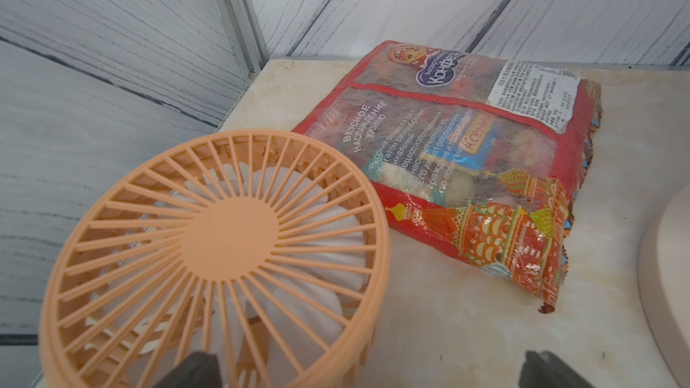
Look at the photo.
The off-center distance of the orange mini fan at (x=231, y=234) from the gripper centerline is 54 mm to the left.
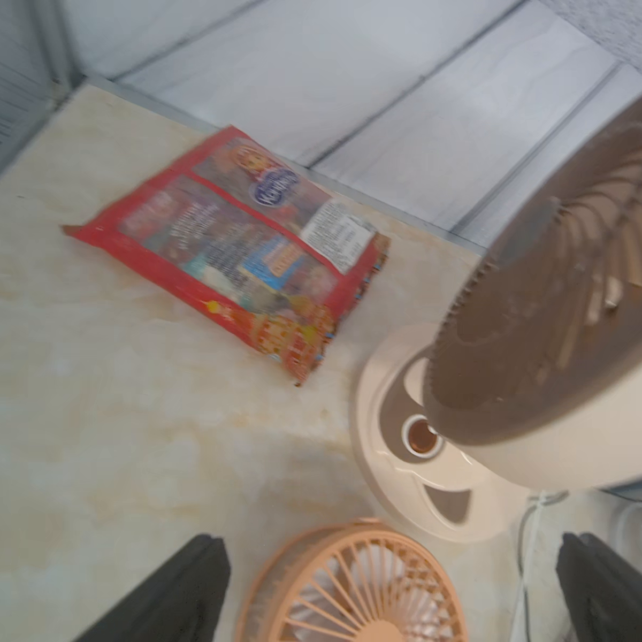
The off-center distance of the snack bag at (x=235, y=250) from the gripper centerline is 129 mm to the left.
